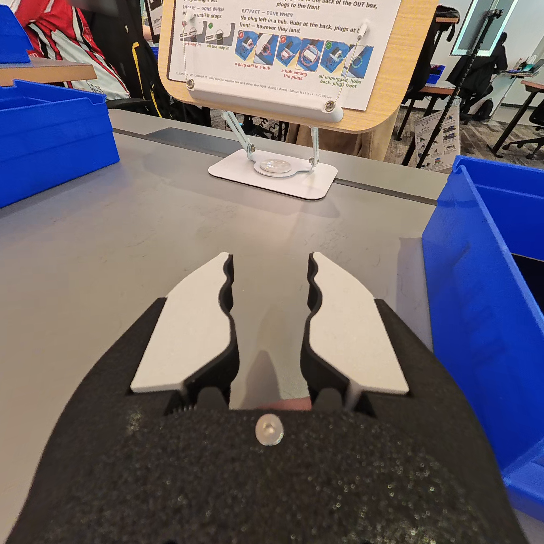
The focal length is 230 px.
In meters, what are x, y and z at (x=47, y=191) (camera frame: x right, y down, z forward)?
(-0.339, -0.121, 0.345)

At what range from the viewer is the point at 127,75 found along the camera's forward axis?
1180 millimetres

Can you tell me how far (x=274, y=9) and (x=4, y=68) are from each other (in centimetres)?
67.2

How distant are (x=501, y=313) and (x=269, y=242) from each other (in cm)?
22.0

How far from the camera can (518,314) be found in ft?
0.362

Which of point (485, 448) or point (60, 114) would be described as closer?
point (485, 448)

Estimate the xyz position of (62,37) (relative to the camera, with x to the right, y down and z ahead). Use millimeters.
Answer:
(-786, -882, 858)

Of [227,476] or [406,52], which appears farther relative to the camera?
[406,52]

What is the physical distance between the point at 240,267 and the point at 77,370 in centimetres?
15.9

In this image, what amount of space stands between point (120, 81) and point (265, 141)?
100.4 cm

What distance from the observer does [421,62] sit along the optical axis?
5.362 ft

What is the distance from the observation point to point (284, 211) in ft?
1.139

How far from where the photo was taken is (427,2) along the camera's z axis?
0.239 m

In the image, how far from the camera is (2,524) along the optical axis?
0.377 feet

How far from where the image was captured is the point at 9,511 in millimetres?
118

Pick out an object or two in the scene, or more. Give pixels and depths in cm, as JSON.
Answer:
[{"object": "white stand", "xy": [273, 173], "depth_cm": 42.8}, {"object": "grey table", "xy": [118, 250], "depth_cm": 26.4}]

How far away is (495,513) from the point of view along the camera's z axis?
42mm

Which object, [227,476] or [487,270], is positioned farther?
[487,270]
